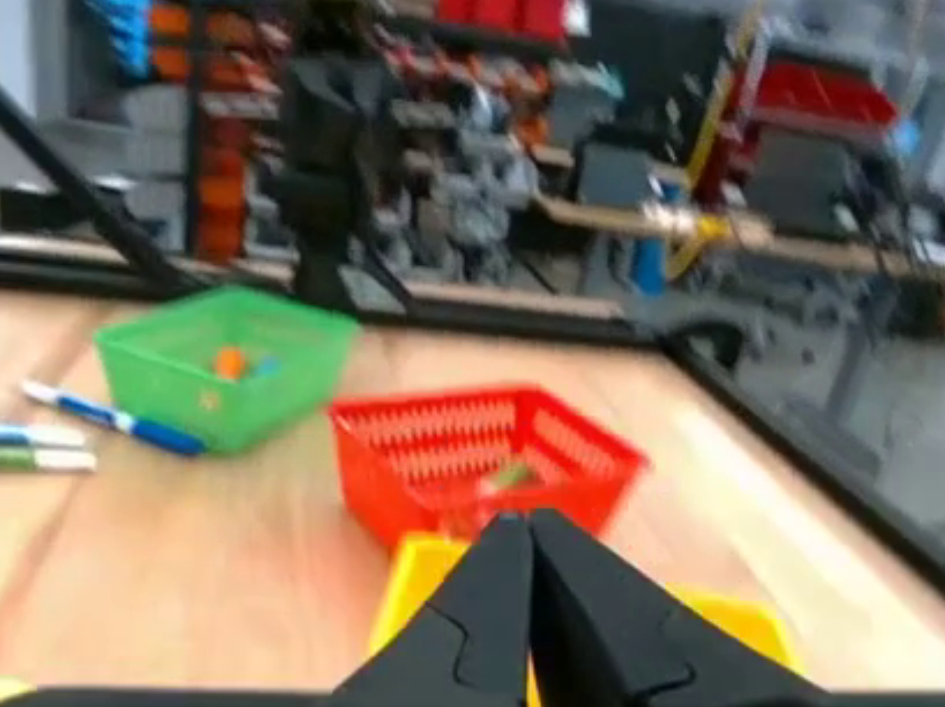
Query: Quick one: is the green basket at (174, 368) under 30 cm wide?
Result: Yep.
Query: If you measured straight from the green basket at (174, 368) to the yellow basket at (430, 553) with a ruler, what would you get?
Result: 223 mm.
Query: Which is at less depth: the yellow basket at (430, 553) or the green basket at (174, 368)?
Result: The yellow basket.
